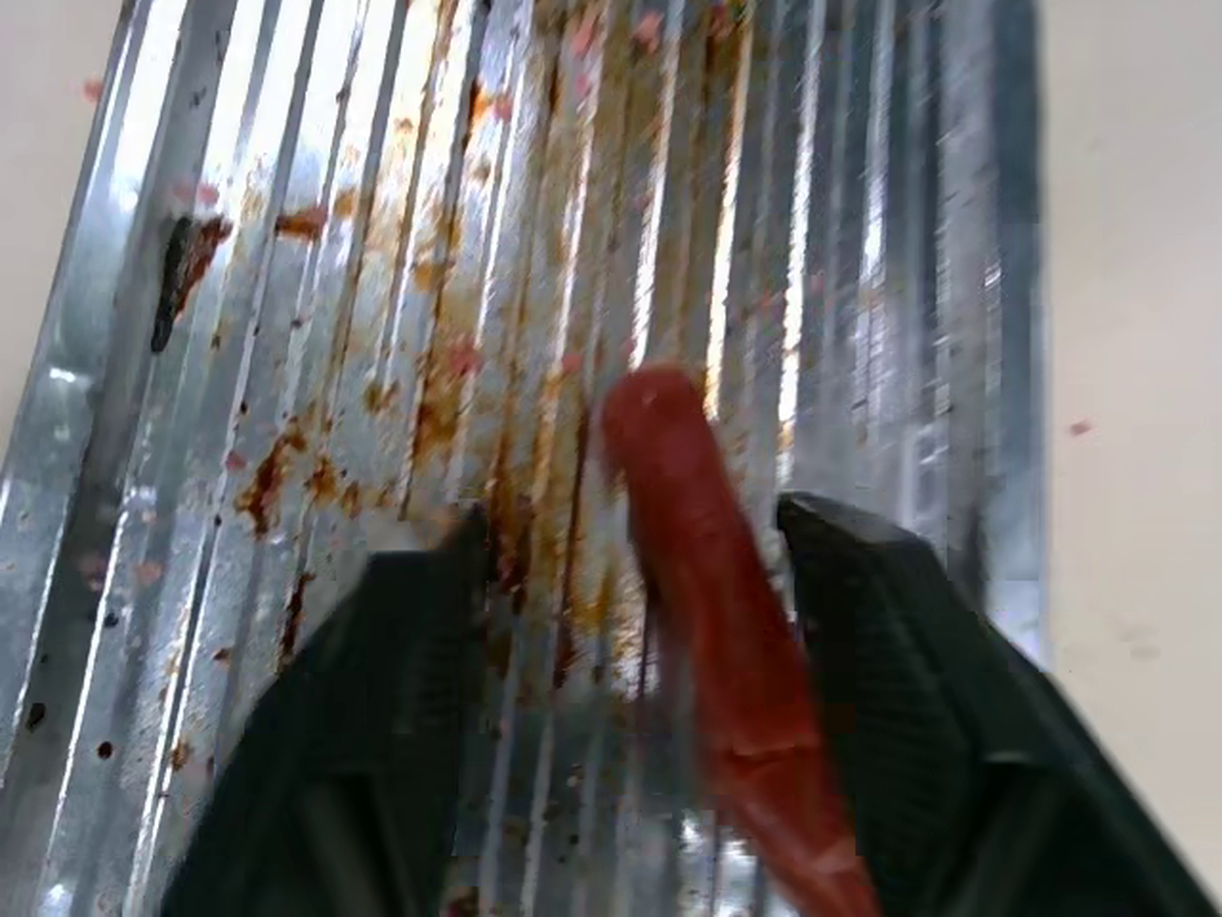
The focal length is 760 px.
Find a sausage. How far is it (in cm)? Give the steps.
Position in the image: (770, 774)
Edges: (691, 663), (791, 631)
Span in the image = sqrt((791 - 691)^2 + (663 - 631)^2) = 105 px
True span: about 1.4 cm
Depth = focal length * true span / span in the image = 760 * 1.4 / 105 = 10.1 cm
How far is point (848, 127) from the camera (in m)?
0.132
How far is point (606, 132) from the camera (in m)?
0.128
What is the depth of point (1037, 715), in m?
0.061
